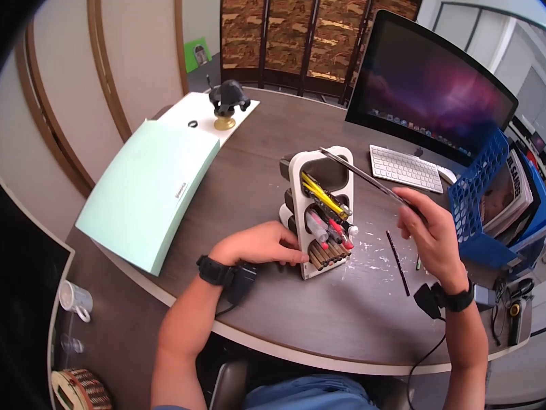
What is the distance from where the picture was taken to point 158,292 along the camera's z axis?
0.343 meters

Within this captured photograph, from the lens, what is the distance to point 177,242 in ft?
1.332

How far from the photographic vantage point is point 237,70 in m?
1.919

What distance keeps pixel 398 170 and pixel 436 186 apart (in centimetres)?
15.5

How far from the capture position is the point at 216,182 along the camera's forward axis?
1.611 feet

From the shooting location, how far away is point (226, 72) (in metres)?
1.941

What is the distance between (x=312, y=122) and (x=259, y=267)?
505 mm

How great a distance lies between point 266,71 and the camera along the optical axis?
6.440ft

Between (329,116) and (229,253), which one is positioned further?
(329,116)

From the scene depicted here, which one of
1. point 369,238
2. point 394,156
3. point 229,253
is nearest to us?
point 229,253

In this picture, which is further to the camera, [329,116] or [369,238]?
[329,116]

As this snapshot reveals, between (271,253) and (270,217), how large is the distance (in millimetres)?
151

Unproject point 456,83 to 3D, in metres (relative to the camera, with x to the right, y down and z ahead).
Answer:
(0.479, -0.331, 0.320)

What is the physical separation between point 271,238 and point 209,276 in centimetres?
11.4

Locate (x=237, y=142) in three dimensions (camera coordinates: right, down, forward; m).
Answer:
(-0.103, -0.176, 0.576)

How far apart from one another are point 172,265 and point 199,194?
6.95 inches

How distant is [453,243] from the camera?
0.594ft

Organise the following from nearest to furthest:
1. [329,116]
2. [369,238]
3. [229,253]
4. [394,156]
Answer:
[229,253] < [369,238] < [394,156] < [329,116]

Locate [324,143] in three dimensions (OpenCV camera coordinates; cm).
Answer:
(15.3, -18.5, 60.4)

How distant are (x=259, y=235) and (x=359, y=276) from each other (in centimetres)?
23.2

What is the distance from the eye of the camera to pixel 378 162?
0.550 meters

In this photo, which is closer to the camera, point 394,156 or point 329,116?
point 394,156

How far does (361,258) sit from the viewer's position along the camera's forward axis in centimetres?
40.6
